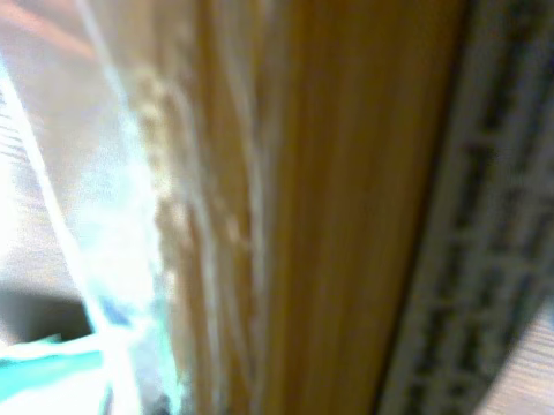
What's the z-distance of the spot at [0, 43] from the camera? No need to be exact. approx. 0.14 metres
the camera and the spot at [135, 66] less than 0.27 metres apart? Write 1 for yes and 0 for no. 1
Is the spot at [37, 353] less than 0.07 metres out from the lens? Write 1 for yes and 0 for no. 0
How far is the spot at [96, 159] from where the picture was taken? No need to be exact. approx. 0.16 metres
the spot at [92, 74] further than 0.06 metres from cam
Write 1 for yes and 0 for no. 1
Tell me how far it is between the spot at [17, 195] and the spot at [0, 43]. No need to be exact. approx. 0.06 metres
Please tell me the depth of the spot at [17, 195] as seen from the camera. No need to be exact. approx. 0.17 metres
